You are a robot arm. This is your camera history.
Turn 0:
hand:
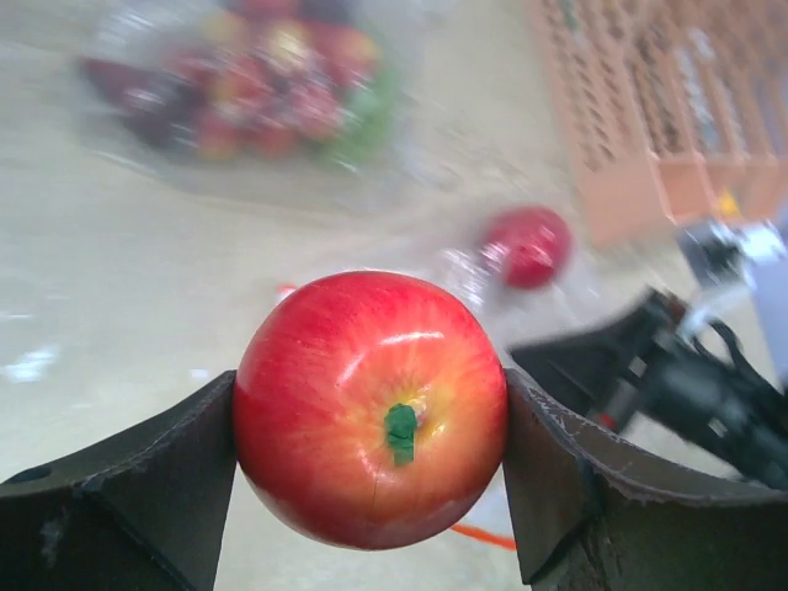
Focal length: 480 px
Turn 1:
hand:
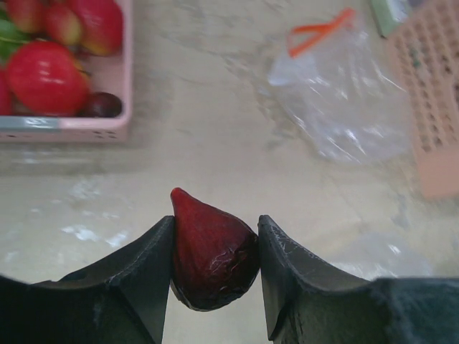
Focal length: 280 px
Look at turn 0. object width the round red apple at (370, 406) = 7 centimetres
